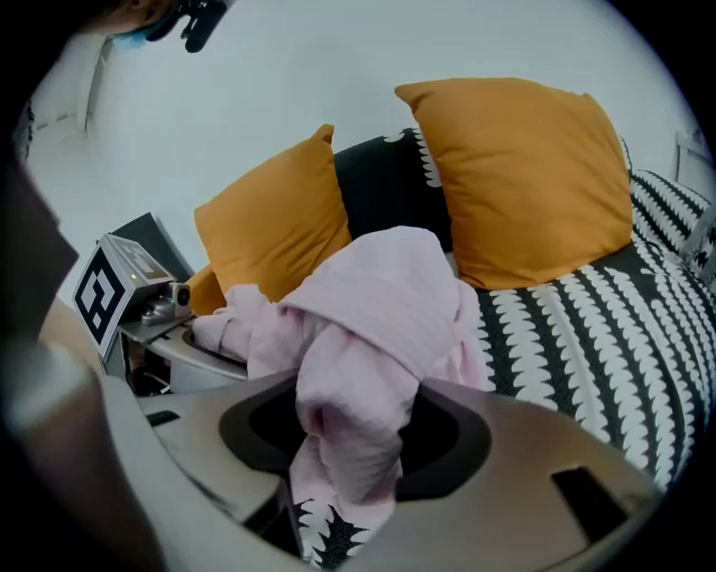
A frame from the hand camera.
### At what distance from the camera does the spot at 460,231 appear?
Its depth is about 22.2 centimeters.

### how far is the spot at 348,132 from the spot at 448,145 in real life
28.0 centimeters

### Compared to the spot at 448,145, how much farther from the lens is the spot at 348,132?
Around 15.5 centimeters deeper.

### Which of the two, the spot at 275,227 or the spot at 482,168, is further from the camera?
The spot at 275,227 is deeper.

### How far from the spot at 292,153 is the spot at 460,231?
roughly 30.1 centimeters

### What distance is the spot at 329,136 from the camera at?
Its depth is about 22.6 centimeters.

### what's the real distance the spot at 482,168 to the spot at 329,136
Approximately 23.8 centimeters.

